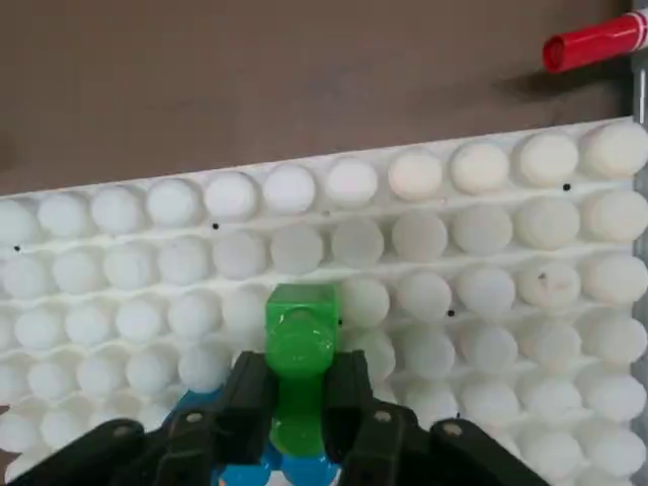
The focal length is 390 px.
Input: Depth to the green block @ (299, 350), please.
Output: About 130 millimeters
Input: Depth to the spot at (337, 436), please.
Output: About 112 millimeters
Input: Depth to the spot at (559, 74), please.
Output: About 211 millimeters
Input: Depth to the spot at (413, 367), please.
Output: About 208 millimeters
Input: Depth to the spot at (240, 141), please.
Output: About 232 millimeters
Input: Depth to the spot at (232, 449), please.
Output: About 107 millimeters
